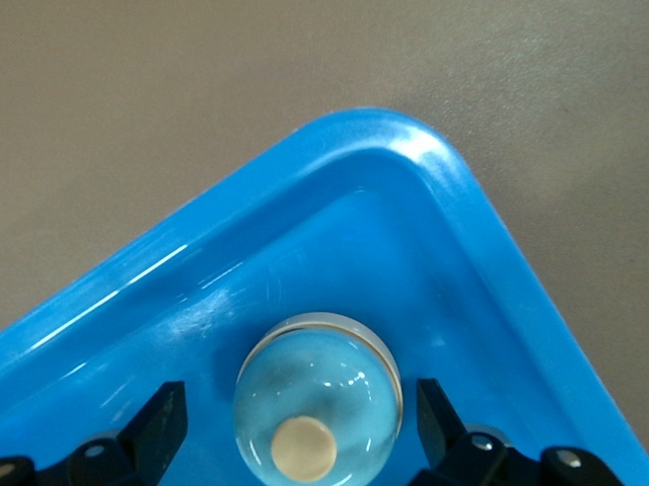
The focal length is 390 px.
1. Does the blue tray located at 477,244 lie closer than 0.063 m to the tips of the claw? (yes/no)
no
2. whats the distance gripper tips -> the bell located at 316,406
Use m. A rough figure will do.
0.04 m
